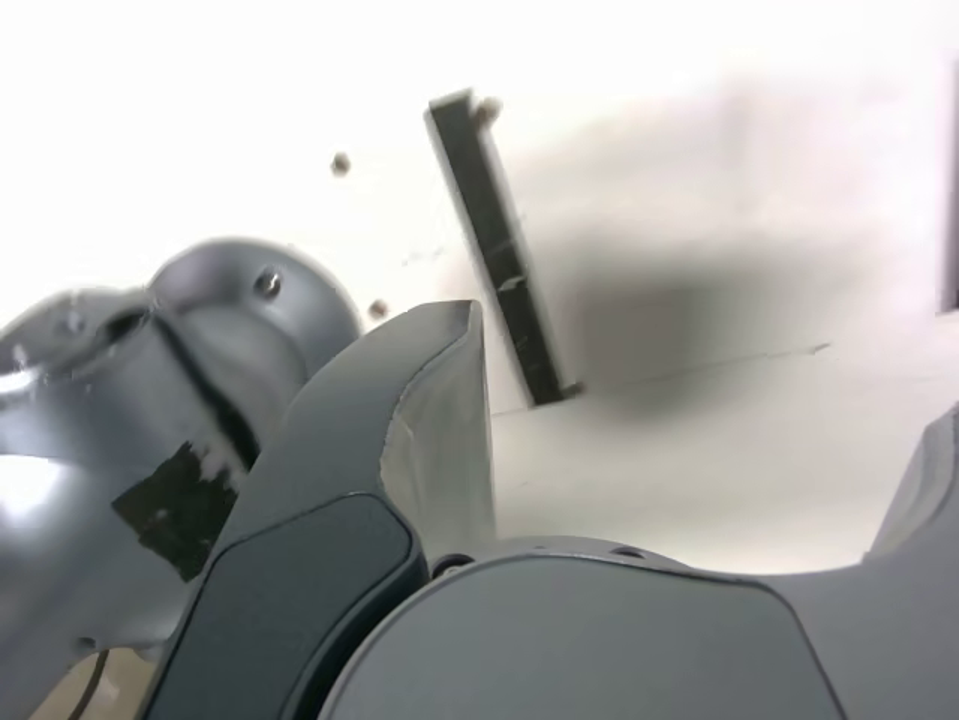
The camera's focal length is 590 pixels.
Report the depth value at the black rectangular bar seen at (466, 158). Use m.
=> 0.24 meters
